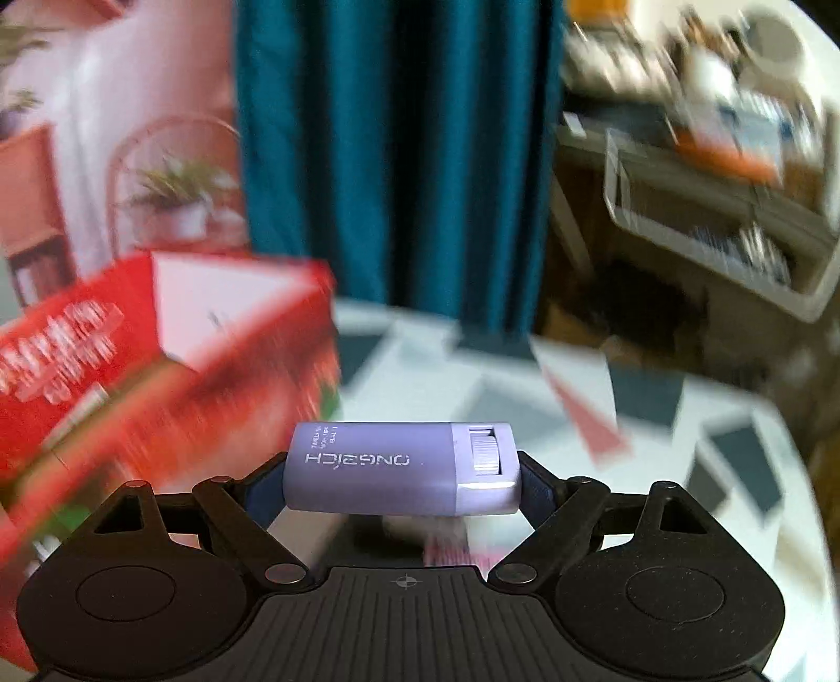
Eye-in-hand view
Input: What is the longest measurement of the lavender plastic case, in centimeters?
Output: 7.5
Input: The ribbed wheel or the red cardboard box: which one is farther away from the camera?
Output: red cardboard box
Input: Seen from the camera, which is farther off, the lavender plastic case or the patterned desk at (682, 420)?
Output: patterned desk
